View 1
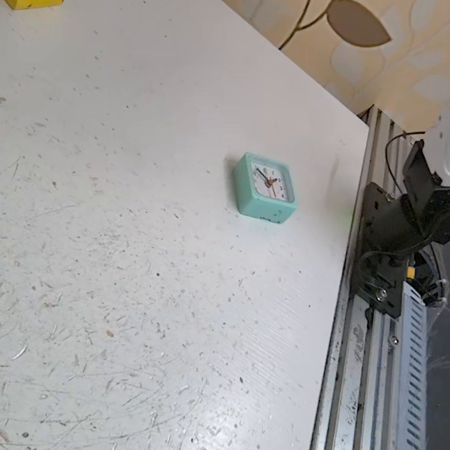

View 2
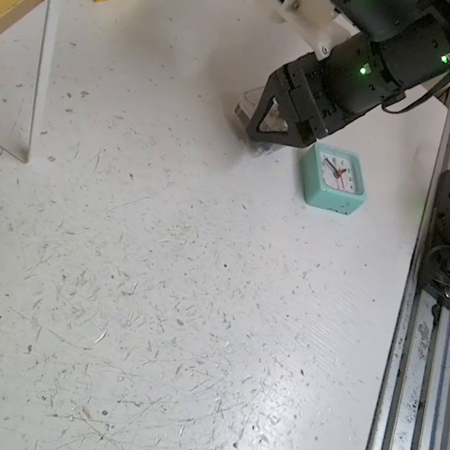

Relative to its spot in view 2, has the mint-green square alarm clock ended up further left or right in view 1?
left
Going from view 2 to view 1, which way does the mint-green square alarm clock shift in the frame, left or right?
left
